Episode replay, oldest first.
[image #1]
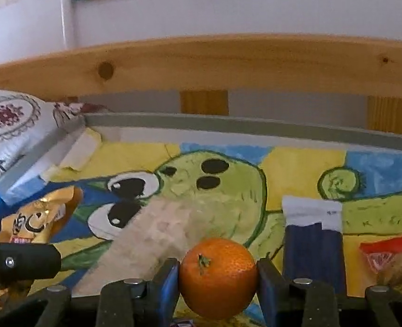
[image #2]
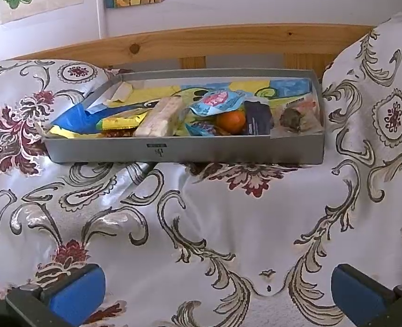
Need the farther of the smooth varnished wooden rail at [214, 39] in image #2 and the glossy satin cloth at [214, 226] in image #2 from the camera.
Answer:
Comparing the glossy satin cloth at [214, 226] in image #2 and the smooth varnished wooden rail at [214, 39] in image #2, the more distant object is the smooth varnished wooden rail.
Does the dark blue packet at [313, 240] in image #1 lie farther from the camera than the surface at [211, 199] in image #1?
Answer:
No
